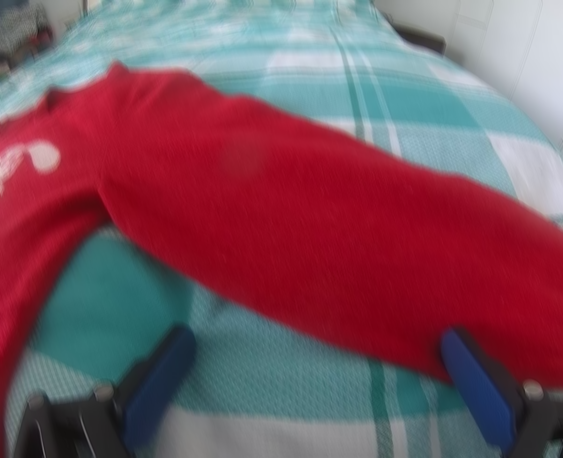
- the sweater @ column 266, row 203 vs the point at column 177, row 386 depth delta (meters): 0.037
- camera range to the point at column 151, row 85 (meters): 0.221
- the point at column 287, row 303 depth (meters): 0.096
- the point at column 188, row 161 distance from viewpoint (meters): 0.135
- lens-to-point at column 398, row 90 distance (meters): 0.203
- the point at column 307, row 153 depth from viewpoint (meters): 0.122
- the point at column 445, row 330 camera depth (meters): 0.084
